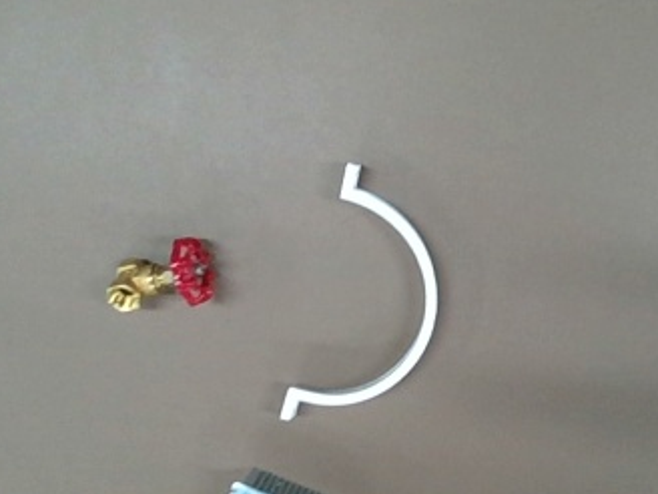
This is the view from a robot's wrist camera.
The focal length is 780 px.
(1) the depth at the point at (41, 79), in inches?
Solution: 24.0 inches
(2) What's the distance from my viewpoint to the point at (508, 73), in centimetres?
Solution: 56.5 centimetres
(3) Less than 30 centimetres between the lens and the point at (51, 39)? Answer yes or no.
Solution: No
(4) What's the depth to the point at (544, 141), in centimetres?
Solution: 56.5 centimetres
